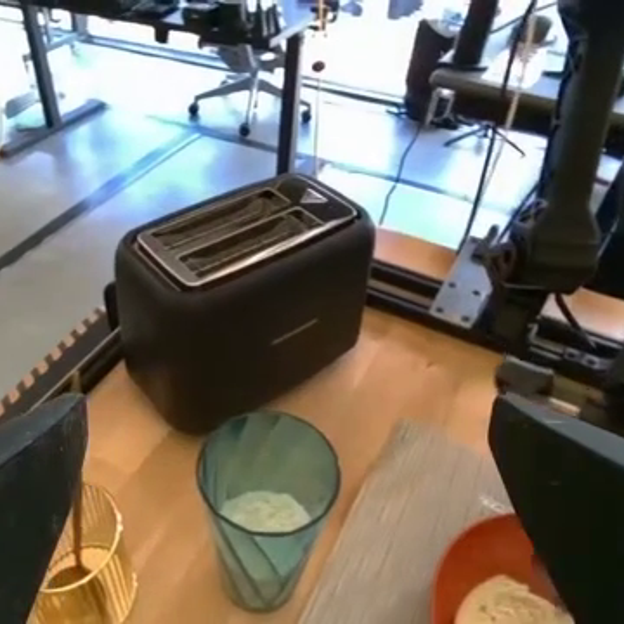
To tow the gold holder at pixel (87,595) closer to the centre of the photo, which side of it should the rope be tied to, right or left? right
Swinging the camera left or right: which one points it more at the gold holder at pixel (87,595)? left
